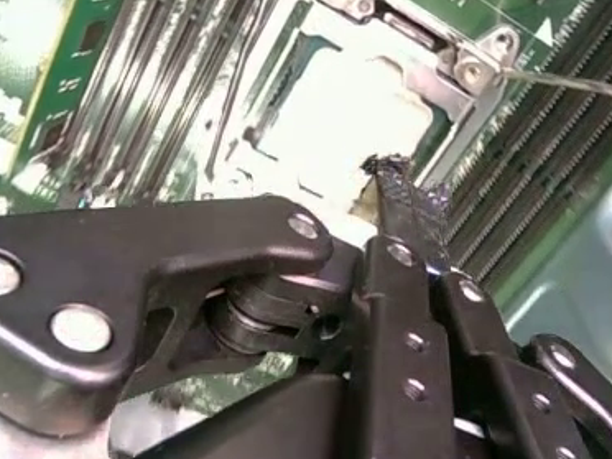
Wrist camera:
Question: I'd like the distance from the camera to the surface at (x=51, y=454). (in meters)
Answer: 0.069 meters

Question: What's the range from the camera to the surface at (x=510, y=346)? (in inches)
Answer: 4.4 inches

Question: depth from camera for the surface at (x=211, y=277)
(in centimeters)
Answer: 9.6 centimeters

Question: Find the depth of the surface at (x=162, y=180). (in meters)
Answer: 0.224 meters

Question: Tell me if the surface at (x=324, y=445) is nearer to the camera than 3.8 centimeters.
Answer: no

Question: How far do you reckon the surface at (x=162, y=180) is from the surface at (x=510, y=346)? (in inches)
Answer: 5.7 inches

